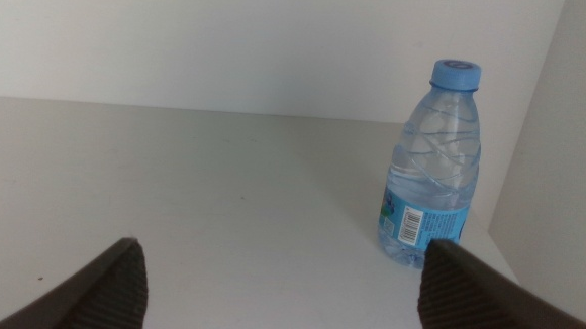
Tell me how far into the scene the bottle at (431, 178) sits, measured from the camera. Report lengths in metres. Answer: I'd say 0.338 metres.
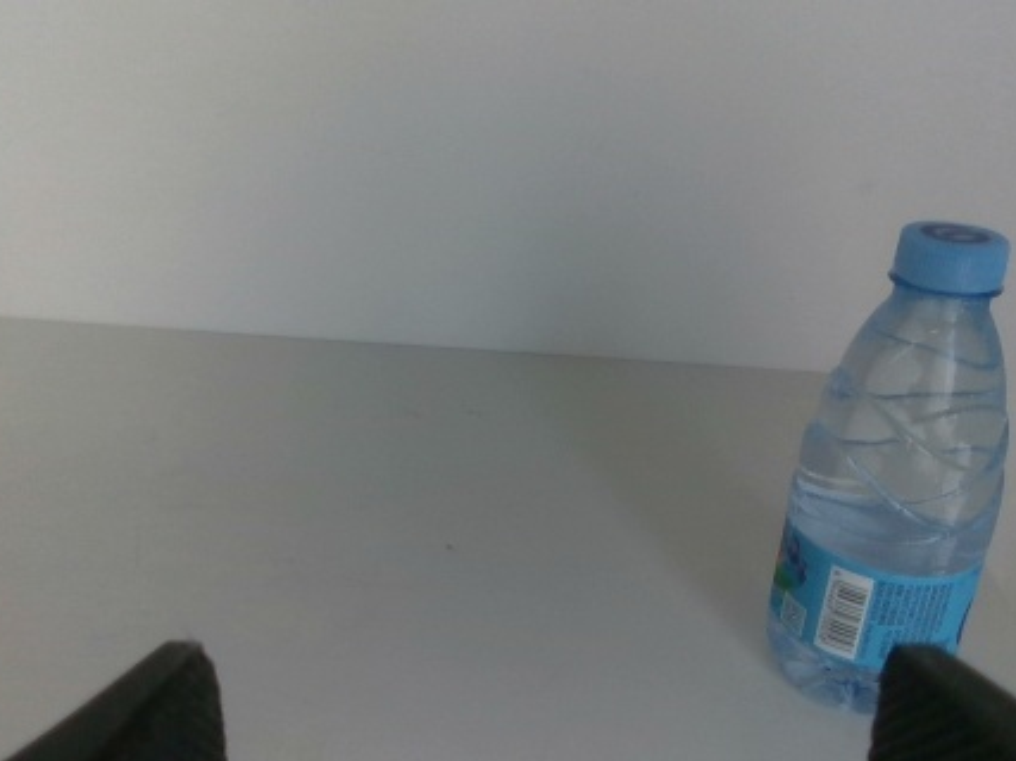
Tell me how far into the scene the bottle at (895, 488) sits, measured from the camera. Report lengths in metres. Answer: I'd say 0.337 metres.
